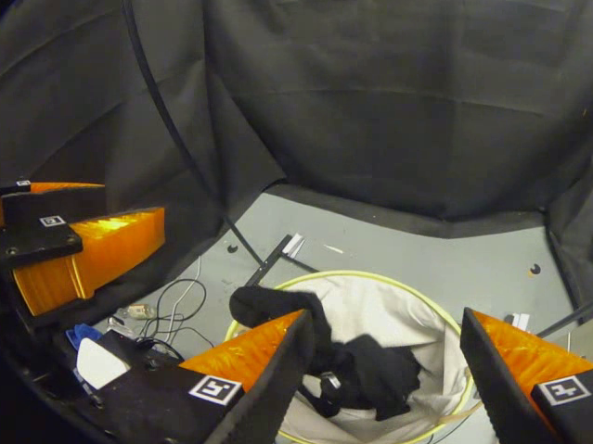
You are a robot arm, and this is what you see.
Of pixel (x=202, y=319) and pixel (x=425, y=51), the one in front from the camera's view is pixel (x=425, y=51).
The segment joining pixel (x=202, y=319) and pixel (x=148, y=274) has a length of 13.1 inches.
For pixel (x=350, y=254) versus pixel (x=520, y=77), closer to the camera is pixel (x=520, y=77).
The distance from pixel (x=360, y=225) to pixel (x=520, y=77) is 33.3 inches.
